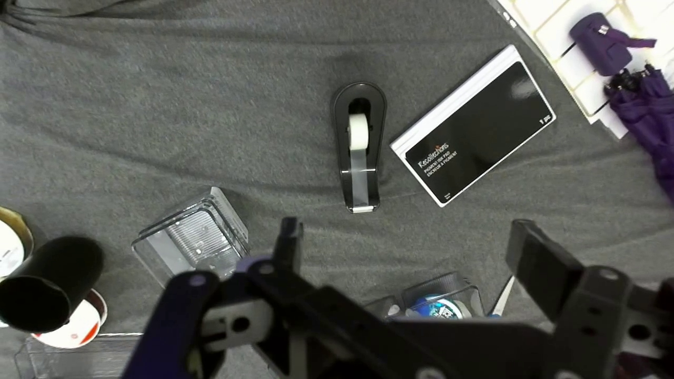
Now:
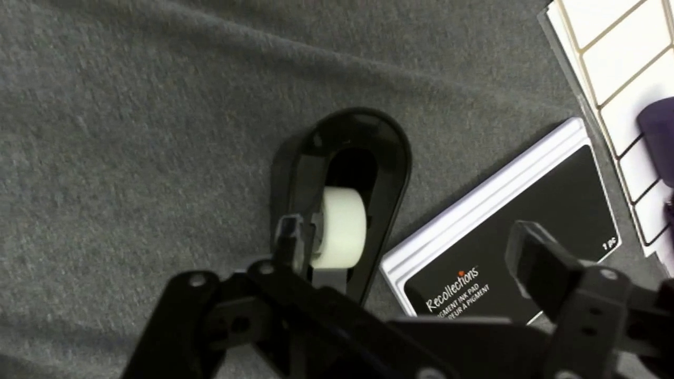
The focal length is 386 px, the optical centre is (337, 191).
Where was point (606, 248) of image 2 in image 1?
[543, 122]
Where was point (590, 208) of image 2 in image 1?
[528, 100]
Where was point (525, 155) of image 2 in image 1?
[477, 74]
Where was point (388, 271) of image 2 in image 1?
[395, 149]
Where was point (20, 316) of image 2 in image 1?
[243, 178]
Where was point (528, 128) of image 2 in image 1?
[479, 57]
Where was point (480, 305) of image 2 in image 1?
[454, 163]
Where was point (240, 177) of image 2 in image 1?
[316, 112]
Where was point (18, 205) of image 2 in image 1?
[235, 136]
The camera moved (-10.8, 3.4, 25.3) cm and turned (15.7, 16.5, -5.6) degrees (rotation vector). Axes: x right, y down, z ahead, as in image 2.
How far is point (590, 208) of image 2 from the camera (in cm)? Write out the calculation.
In image 1: (528, 100)
Lens distortion: small
With the camera's turn undone = (528, 100) rotated by (-15.7, -16.5, 5.6) degrees = (403, 223)
Shift in x = 403 - 590 = -187 px
Pixels from centre = 403 - 337 = 66 px
Depth = (focal length · move right - pixels from centre · move ahead) / shift = (386 · (-10.8) - 66 · 25.3) / (-187) = (-4168.8 - 1669.8) / (-187) = -5838.6 / (-187) = 31.2 cm
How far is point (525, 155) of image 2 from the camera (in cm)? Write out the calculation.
In image 1: (477, 74)
Lens distortion: small
With the camera's turn undone = (477, 74) rotated by (-15.7, -16.5, 5.6) degrees = (361, 195)
Shift in x = 361 - 525 = -164 px
Pixels from centre = 361 - 337 = 24 px
Depth = (focal length · move right - pixels from centre · move ahead) / shift = (386 · (-10.8) - 24 · 25.3) / (-164) = (-4168.8 - 607.2) / (-164) = -4776 / (-164) = 29.1 cm
